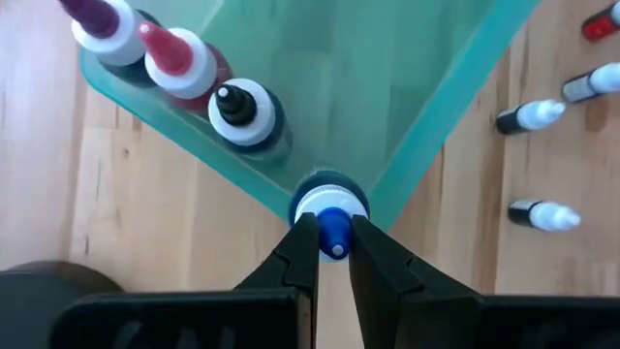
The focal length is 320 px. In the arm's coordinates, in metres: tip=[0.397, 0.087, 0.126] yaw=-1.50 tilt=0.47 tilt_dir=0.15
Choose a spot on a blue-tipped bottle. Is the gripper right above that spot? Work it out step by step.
Blue-tipped bottle: pixel (331, 212)
Where the gripper would land: (341, 232)
Gap right in the picture ≈ -0.003 m
Gap up in the picture ≈ 0.007 m
Picture right, in the arm's axes = (cos(yaw), sin(yaw)) = (cos(-1.50), sin(-1.50)) = (0.071, -0.997)
Picture up, in the arm's axes = (-sin(yaw), cos(yaw)) = (0.997, 0.071)
Move = gap right × picture right + gap up × picture up = -0.003 × (0.071, -0.997) + 0.007 × (0.997, 0.071) = (0.007, 0.003) m
Target = tip + move = (0.397, 0.087) + (0.007, 0.003) = (0.404, 0.090) m
Distance to move = √(0.007² + 0.003²) = 0.008 m
Lined up (within 0.02 m)? 0.008 < 0.02, so yes
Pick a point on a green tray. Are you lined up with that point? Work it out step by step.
Green tray: pixel (387, 88)
Where the gripper would land: (341, 232)
Gap right in the picture ≈ 0.041 m
Gap up in the picture ≈ 0.099 m
Picture right, in the arm's axes = (cos(yaw), sin(yaw)) = (cos(-1.50), sin(-1.50)) = (0.071, -0.997)
Picture up, in the arm's axes = (-sin(yaw), cos(yaw)) = (0.997, 0.071)
Move = gap right × picture right + gap up × picture up = 0.041 × (0.071, -0.997) + 0.099 × (0.997, 0.071) = (0.102, -0.034) m
Target = tip + move = (0.397, 0.087) + (0.102, -0.034) = (0.499, 0.053) m
Distance to move = √(0.102² + (-0.034)²) = 0.108 m
Lined up (within 0.02 m)? 0.108 ≥ 0.02, so no
